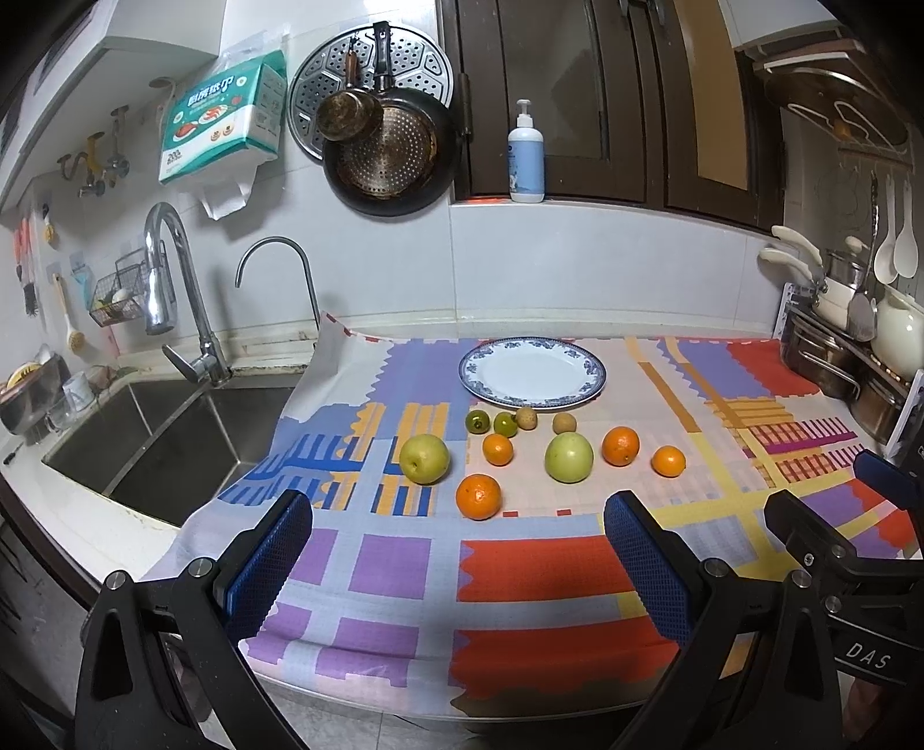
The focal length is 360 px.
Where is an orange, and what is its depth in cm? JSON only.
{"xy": [479, 490], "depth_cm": 29.4}
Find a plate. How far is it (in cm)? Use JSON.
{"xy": [521, 371], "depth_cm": 53.0}
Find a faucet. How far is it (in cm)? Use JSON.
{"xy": [159, 295], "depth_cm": 34.1}
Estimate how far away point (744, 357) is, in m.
0.533
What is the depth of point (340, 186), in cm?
48.1
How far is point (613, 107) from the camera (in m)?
0.445
